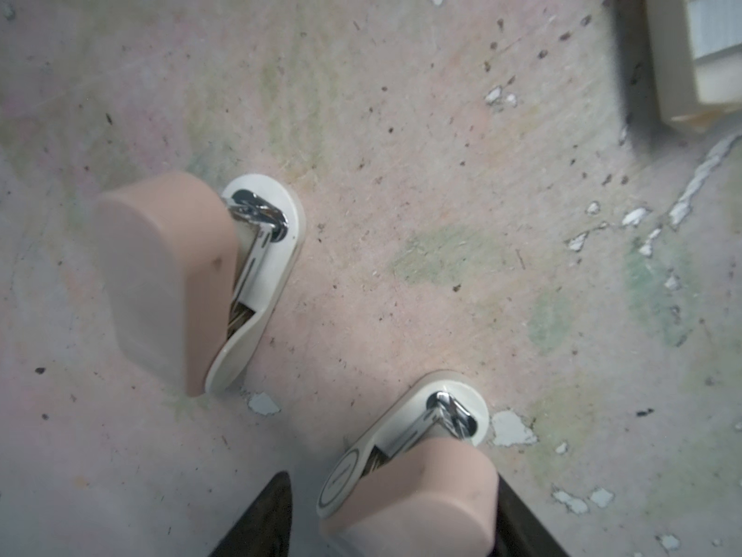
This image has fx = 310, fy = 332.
Estimate the sideways and vertical offset of the staples at <739, 22> from the gripper's line of sight. Use centimetres. -> right 8.8, up 11.1
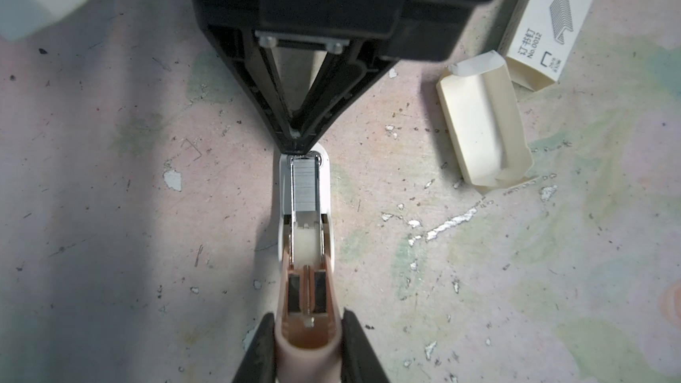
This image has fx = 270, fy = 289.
Estimate the sideways and vertical offset of the box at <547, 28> from the gripper's line of sight. Use centimetres. -> right 12.3, up 8.7
